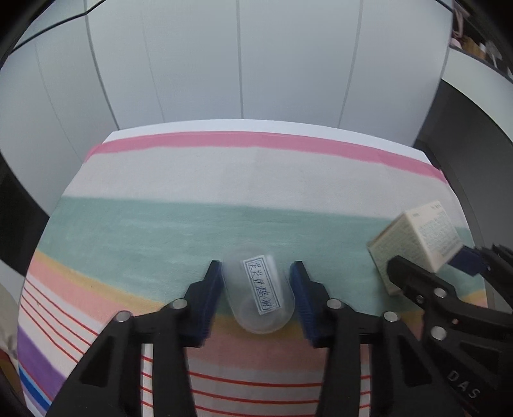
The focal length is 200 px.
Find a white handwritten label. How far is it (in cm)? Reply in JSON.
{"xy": [255, 267], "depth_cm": 11.6}
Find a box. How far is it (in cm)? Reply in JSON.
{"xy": [423, 235], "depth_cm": 8.5}
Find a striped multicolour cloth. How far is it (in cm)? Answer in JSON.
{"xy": [152, 207], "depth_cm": 16.0}
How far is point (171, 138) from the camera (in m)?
0.223
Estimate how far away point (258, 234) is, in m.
0.146
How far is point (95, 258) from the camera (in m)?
0.130
